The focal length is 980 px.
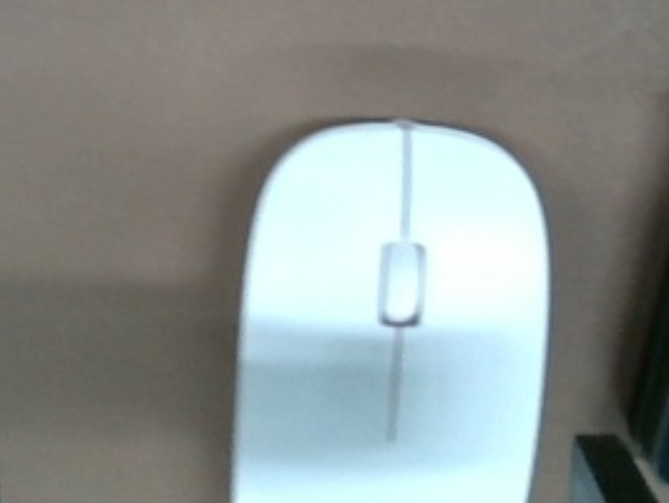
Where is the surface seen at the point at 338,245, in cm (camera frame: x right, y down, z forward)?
(0.1, -0.1, 17.5)

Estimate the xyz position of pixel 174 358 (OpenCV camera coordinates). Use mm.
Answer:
(-32, 21, 203)

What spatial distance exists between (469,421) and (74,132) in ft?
0.30

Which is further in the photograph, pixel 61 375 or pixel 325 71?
pixel 61 375

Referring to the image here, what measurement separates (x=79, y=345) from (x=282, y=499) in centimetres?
5.1

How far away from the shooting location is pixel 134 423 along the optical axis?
0.21 meters

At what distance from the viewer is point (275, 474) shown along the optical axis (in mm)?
190

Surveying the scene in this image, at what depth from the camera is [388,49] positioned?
18.0 cm

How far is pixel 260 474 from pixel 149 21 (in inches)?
3.43

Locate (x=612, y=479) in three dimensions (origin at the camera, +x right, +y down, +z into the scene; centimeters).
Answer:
(3.9, 3.1, 14.0)

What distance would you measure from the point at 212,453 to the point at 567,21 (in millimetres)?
114

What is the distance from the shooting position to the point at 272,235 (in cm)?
17.5

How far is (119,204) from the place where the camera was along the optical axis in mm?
190

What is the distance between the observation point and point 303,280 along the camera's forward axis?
0.18 metres

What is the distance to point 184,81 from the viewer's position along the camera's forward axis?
0.18 metres

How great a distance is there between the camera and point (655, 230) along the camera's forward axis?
19.6 centimetres

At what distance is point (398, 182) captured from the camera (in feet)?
0.57

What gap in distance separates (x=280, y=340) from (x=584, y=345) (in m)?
0.07

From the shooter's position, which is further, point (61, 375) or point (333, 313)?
point (61, 375)

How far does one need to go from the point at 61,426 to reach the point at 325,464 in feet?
0.19
